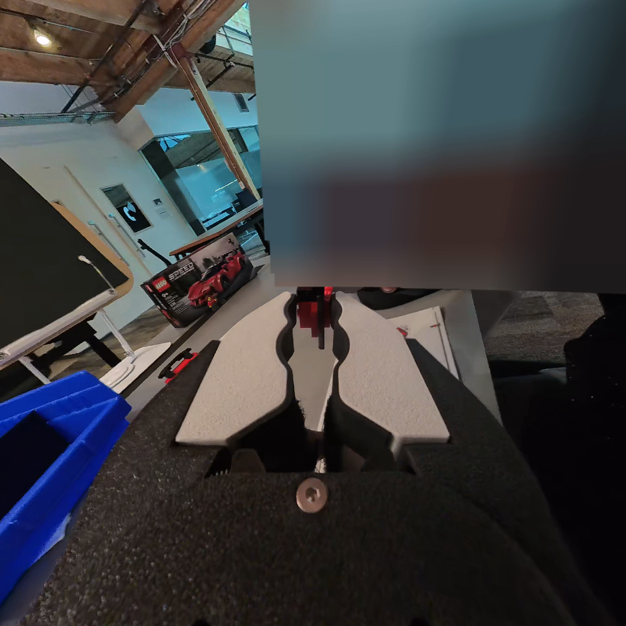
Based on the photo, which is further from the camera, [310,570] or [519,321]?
[519,321]

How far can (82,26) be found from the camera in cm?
331.4

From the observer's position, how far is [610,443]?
0.177 m

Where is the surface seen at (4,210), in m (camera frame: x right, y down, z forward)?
(-0.562, -0.187, 0.479)

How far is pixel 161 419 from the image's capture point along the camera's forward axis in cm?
6.9

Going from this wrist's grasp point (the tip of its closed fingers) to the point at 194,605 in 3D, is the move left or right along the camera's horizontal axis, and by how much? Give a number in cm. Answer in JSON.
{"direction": "left", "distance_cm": 1.7}

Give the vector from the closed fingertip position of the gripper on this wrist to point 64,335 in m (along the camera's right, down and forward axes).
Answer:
(-1.342, 0.129, 1.272)

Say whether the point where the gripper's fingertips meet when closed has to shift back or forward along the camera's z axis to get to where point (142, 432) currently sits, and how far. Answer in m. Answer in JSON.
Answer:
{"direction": "back", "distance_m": 0.079}

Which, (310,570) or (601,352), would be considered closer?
(310,570)

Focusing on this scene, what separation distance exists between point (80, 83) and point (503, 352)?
614.2cm

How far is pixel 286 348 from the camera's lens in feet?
0.334

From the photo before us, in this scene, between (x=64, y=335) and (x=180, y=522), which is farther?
(x=64, y=335)

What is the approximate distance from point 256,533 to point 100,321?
5.187 m

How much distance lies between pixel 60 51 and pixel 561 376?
6.013 metres

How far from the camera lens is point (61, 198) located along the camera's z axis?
3867 mm

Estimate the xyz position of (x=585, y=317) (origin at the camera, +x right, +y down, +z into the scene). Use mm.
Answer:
(1066, 16, 1026)

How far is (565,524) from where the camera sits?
0.600 ft

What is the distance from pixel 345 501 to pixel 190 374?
57 millimetres

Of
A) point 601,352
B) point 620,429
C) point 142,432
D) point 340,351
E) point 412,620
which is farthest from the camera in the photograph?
point 601,352

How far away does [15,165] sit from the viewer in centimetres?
348.9

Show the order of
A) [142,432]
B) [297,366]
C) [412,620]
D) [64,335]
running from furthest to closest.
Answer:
[64,335]
[297,366]
[142,432]
[412,620]

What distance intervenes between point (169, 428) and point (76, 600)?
3.0 cm

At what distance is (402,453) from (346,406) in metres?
0.017

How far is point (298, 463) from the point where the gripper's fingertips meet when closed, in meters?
0.144

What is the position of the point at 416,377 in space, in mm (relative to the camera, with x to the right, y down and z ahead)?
(31, 19, 79)

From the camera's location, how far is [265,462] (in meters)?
0.211

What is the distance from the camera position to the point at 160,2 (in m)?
3.362
